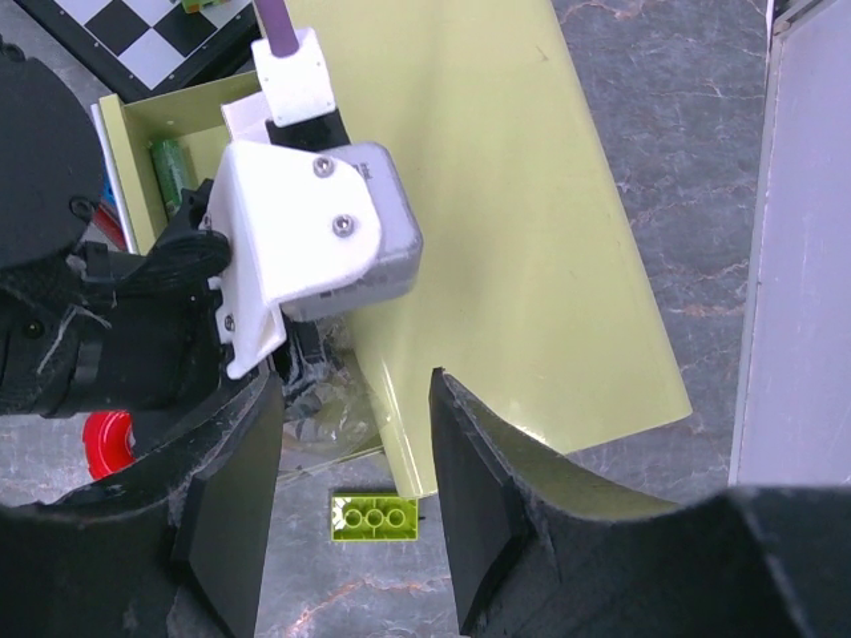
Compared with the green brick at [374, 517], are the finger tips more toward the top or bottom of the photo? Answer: Top.
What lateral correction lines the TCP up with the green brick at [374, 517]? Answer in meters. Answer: Right 0.011 meters.
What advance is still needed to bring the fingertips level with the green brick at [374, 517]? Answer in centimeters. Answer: 7.6 centimeters.
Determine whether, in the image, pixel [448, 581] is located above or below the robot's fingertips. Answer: Below.
